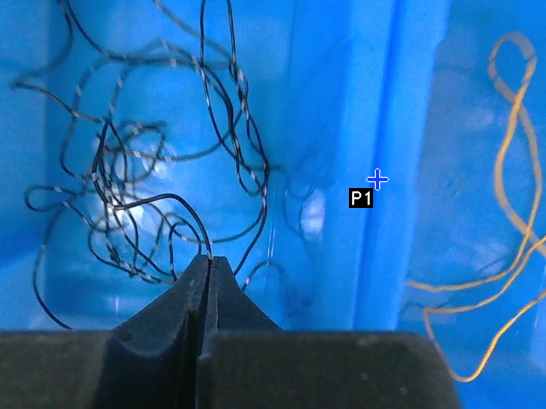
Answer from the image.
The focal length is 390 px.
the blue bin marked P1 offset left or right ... 0.046 m to the right
